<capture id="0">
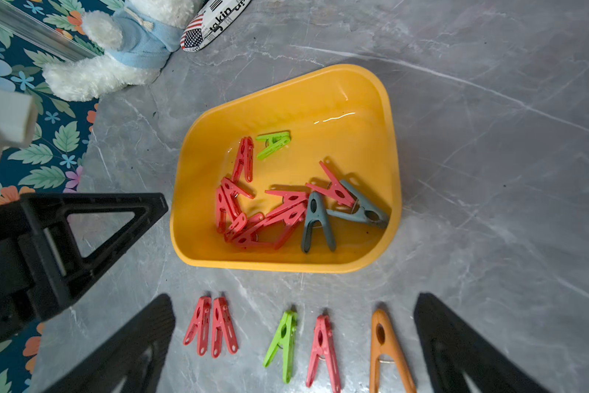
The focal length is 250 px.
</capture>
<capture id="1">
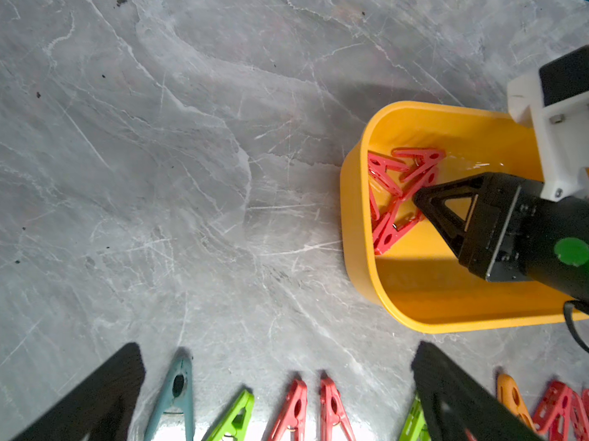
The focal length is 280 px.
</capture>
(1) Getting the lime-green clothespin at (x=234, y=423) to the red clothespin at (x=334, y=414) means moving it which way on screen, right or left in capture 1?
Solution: Right
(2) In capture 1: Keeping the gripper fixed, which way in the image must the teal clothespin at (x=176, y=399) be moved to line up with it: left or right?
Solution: Right
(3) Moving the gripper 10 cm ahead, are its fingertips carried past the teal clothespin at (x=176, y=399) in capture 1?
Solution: Yes
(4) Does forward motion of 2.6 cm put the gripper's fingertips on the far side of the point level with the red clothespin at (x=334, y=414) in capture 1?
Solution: No
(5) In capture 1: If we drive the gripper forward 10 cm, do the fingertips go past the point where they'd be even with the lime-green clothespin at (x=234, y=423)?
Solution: Yes
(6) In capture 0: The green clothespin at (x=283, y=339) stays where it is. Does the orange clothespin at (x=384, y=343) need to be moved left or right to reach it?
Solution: Left
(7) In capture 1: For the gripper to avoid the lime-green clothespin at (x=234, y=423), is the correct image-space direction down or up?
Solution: Up
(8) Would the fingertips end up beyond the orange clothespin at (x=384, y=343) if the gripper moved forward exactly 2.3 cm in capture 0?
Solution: No
